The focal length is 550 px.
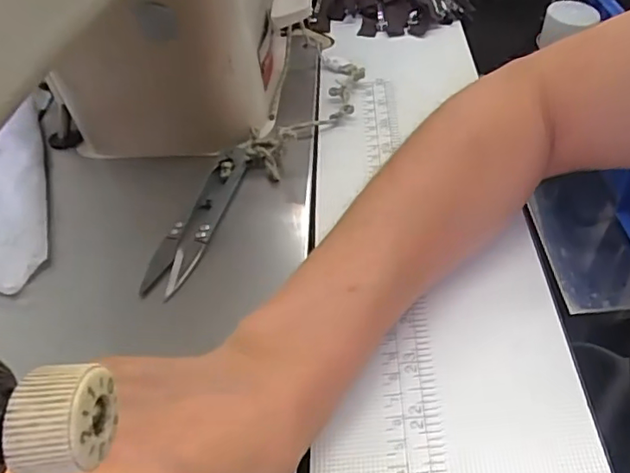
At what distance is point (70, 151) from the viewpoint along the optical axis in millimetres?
370

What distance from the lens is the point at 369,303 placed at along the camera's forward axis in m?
0.22

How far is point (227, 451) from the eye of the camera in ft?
0.58

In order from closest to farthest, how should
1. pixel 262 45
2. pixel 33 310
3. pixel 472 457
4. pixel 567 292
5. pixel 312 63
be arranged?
pixel 472 457 → pixel 33 310 → pixel 262 45 → pixel 312 63 → pixel 567 292

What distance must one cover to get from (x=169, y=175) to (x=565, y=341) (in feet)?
0.80

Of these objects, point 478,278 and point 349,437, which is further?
point 478,278

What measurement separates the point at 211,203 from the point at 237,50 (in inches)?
3.62

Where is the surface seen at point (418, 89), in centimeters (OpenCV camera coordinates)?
(7.9, -11.1, 40.5)

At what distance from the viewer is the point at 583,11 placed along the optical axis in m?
0.59

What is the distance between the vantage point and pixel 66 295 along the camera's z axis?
0.29 meters

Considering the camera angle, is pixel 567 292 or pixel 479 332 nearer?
pixel 479 332

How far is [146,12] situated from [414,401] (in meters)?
0.23

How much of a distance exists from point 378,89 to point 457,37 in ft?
0.37

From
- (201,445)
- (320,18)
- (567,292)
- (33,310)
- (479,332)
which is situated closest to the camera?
(201,445)

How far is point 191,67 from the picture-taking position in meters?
0.31

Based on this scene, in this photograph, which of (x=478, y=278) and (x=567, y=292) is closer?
(x=478, y=278)

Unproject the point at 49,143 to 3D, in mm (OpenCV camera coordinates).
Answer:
(-161, -58, 374)

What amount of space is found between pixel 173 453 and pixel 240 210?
0.17 metres

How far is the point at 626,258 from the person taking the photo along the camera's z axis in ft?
1.94

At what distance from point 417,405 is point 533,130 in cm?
14.6

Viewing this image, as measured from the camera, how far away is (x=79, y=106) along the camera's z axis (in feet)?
1.11

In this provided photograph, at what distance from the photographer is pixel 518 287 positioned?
269 millimetres

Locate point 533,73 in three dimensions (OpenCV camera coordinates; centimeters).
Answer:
(11.4, -8.5, 27.1)
